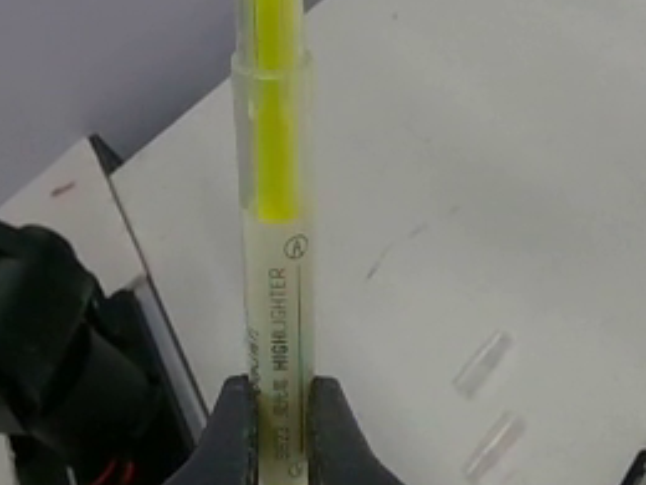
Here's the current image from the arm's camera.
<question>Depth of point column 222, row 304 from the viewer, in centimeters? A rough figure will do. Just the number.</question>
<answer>58</answer>
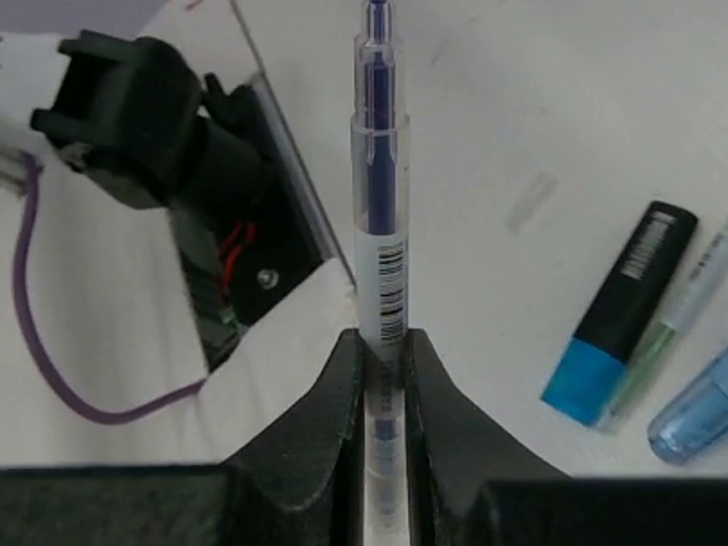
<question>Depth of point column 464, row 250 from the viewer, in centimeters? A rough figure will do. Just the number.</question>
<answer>38</answer>
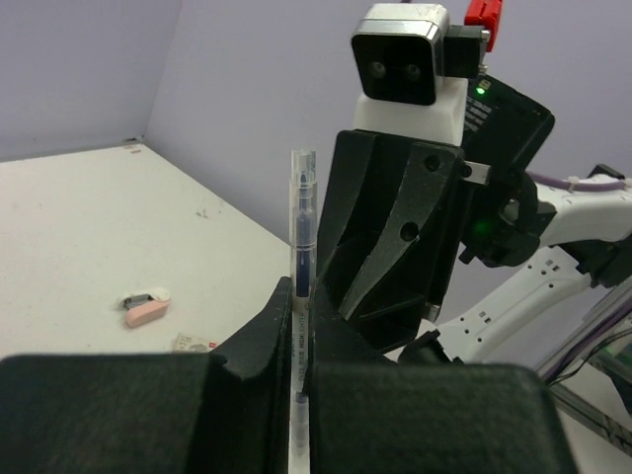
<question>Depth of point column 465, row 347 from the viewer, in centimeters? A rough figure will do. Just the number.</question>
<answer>49</answer>
